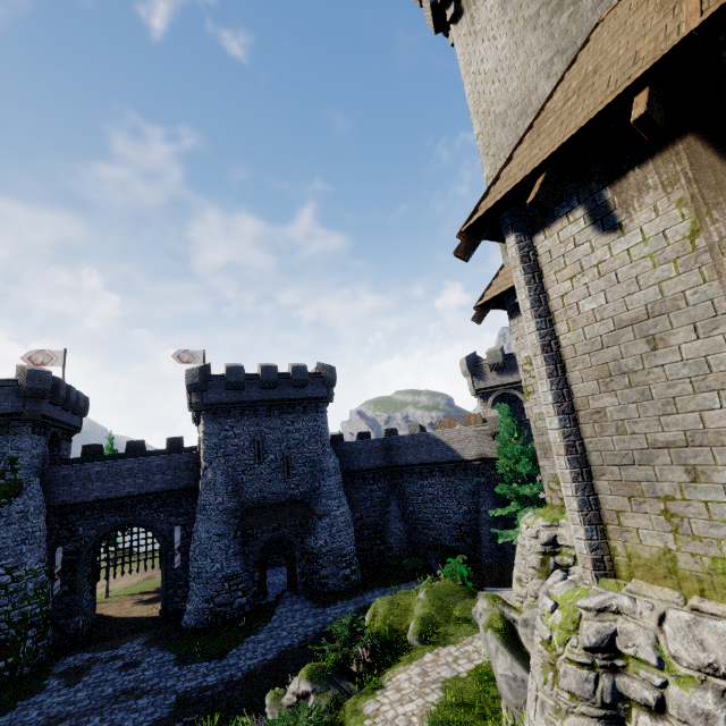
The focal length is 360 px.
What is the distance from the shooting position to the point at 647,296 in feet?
14.5

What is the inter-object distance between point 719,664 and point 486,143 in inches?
472

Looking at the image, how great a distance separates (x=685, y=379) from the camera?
4.08 meters

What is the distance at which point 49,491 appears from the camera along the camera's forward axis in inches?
965

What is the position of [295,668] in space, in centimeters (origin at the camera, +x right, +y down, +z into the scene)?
(-319, 1445, 1716)

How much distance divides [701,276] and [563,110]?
3.41m

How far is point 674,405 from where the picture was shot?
4176mm

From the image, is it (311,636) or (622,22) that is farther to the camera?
(311,636)

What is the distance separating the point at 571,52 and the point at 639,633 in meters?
11.3

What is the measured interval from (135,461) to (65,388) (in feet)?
23.8

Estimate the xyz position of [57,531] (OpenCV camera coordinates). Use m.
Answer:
(-20.65, 11.38, 24.52)

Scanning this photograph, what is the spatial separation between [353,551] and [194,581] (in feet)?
36.9

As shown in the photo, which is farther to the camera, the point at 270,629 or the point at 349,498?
the point at 349,498

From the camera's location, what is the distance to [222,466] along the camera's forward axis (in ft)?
87.2

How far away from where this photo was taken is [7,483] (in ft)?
71.2

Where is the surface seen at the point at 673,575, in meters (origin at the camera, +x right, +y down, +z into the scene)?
(3.59, 2.46, 4.20)

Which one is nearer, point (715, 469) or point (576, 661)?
point (715, 469)

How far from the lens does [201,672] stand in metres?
17.8

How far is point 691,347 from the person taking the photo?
4.03 meters

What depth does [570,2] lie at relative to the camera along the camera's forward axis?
332 inches

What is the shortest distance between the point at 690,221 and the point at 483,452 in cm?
2644

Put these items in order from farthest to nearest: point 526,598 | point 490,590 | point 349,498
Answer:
point 349,498
point 490,590
point 526,598

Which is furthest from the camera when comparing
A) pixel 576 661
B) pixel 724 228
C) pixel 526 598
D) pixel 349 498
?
pixel 349 498
